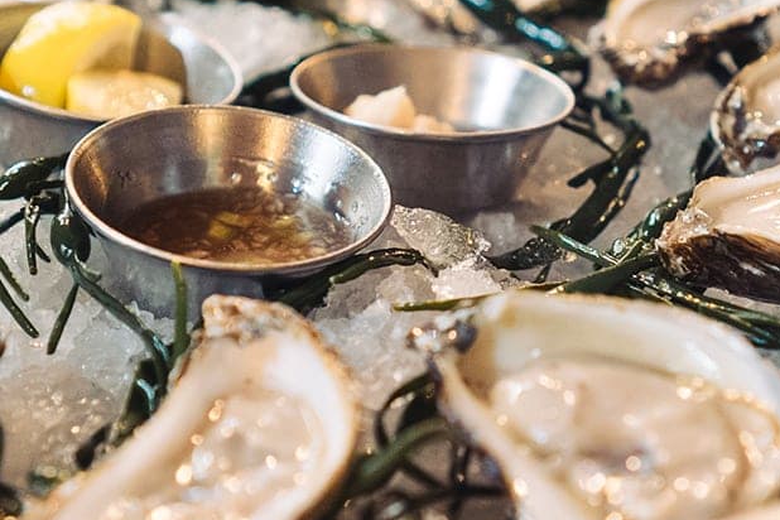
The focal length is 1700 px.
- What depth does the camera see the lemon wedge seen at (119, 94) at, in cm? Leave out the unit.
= 38.5
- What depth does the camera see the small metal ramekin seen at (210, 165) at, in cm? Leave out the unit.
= 36.1
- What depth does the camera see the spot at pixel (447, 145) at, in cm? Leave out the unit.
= 37.6
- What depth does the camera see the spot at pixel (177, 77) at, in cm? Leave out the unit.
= 41.1
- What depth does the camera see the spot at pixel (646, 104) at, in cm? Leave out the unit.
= 44.6
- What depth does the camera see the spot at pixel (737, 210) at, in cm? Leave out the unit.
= 35.8
